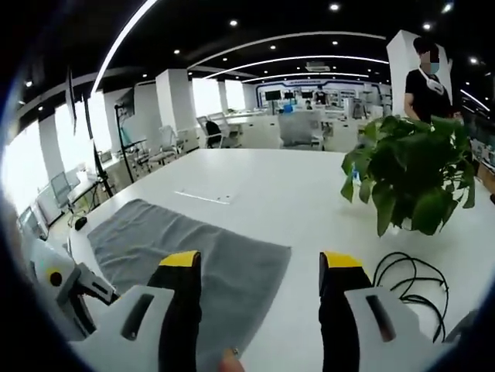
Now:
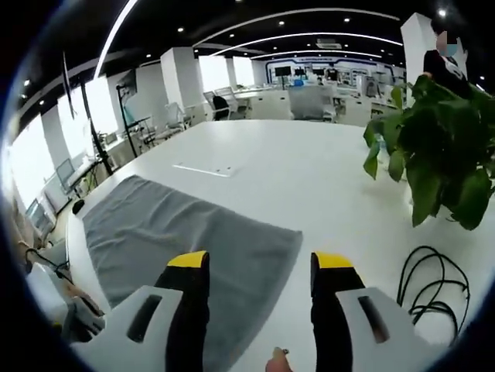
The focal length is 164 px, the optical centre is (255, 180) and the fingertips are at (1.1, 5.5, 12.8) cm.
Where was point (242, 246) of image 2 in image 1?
[244, 259]
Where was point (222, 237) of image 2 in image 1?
[228, 253]
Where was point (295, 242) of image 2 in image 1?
[286, 255]
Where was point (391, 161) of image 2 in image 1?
[362, 187]
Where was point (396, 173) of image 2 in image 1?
[364, 197]
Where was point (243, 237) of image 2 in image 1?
[244, 253]
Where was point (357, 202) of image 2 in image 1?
[335, 222]
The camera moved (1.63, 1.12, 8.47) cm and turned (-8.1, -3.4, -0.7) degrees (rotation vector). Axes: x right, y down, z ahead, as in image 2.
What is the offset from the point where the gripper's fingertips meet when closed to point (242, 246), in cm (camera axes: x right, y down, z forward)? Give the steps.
Match in image 1: (244, 259)
Lens distortion: too large to triangulate
Depth ≈ 26.1 cm
Right of the camera ≈ -2.3 cm
Down from the camera ≈ 11.0 cm
From the fingertips = (right, down, depth) − fingertips = (-2.3, 11.0, 26.1) − (1.1, 5.5, 12.8) = (-3.4, 5.5, 13.3) cm
Is that point where the fingertips would close? no
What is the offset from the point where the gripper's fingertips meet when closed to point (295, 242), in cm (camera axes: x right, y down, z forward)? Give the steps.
Match in image 1: (286, 255)
Lens distortion: too large to triangulate
Depth ≈ 25.3 cm
Right of the camera ≈ 6.6 cm
Down from the camera ≈ 10.1 cm
From the fingertips = (right, down, depth) − fingertips = (6.6, 10.1, 25.3) − (1.1, 5.5, 12.8) = (5.5, 4.6, 12.5) cm
Is that point where the fingertips would close? no
